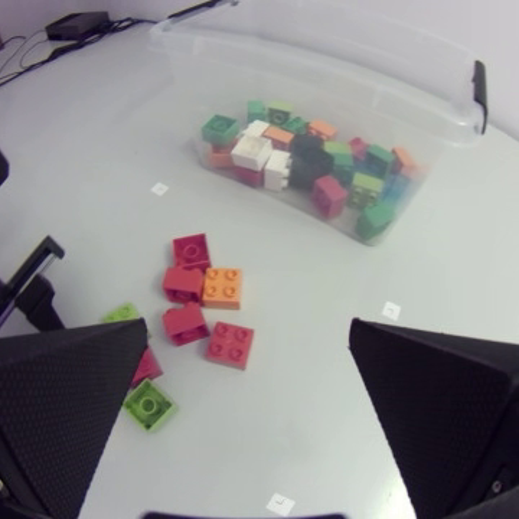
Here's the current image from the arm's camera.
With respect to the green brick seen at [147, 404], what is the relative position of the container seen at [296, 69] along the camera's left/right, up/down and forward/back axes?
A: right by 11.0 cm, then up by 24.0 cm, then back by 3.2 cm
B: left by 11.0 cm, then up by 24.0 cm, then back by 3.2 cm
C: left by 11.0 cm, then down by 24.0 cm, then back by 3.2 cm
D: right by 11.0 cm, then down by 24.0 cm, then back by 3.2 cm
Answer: A
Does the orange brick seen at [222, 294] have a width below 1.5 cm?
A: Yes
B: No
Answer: B
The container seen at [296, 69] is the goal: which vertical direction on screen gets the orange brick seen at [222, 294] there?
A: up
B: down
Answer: A
